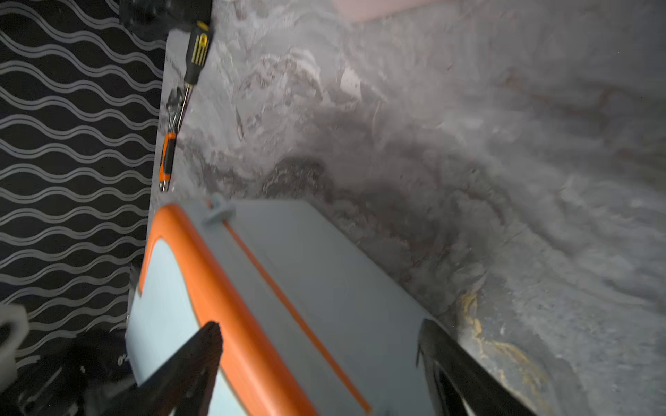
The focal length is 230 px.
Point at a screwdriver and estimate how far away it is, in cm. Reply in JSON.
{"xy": [199, 36], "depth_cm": 36.5}
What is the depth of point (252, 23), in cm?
32.3
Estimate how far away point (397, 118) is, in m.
0.215
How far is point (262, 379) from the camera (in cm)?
10.2
